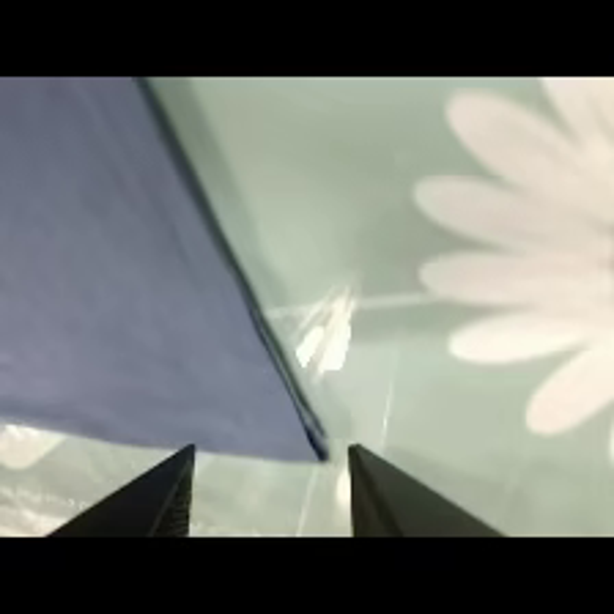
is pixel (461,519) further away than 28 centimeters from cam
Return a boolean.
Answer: False
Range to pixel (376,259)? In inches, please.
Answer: Close to 7.2 inches.
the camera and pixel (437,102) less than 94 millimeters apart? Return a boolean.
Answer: False
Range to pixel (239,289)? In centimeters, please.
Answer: Roughly 21.7 centimeters.
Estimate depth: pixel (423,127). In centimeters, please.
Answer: I'd say 15.0 centimeters.
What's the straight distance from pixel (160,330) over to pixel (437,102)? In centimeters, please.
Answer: About 14.7 centimeters.
